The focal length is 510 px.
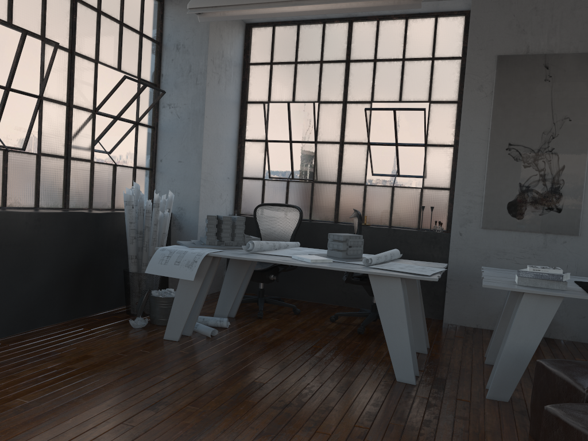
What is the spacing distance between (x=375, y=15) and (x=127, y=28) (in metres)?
2.58

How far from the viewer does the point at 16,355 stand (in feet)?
10.8

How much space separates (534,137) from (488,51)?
0.93 metres

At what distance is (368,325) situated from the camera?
4.78m

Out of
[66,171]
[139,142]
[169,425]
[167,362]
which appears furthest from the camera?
[139,142]

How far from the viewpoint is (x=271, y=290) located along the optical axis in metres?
5.89

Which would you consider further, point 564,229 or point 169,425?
point 564,229

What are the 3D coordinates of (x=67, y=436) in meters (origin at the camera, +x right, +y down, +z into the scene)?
(-1.00, 0.89, 2.25)

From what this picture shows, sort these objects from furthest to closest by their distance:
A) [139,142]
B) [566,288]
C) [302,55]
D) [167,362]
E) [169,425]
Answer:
[302,55] > [139,142] > [167,362] > [566,288] > [169,425]

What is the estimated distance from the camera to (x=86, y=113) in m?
4.57

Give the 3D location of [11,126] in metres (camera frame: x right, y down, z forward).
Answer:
(-2.20, -0.85, 3.97)

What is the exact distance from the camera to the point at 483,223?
16.1 feet

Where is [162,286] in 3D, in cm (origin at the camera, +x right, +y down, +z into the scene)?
(-141, 55, 543)

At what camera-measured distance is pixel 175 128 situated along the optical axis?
5.45 metres

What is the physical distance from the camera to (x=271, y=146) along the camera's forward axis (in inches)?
237

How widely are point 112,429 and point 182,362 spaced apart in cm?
101

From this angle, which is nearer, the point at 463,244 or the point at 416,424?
the point at 416,424

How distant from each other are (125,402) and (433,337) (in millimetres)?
2793

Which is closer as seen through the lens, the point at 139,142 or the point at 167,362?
the point at 167,362

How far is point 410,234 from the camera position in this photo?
5334 mm

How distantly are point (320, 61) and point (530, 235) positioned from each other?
2919 millimetres

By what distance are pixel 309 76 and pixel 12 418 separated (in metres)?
4.59

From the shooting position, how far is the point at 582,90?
459 centimetres
